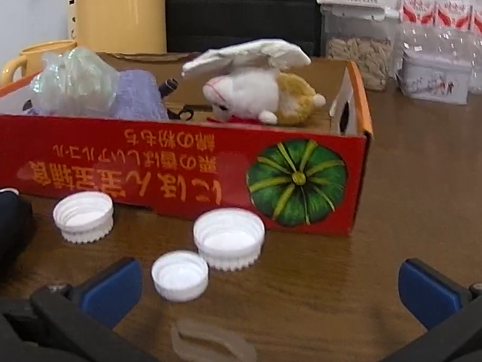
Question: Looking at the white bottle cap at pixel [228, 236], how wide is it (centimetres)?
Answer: Best guess: 3.9 cm.

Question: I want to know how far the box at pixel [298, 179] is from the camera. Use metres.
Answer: The depth is 0.230 m.

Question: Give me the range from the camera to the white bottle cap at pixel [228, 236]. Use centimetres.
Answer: 21.9 cm or so.

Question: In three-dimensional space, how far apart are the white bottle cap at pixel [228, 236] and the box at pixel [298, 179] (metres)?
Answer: Best guess: 0.052 m.

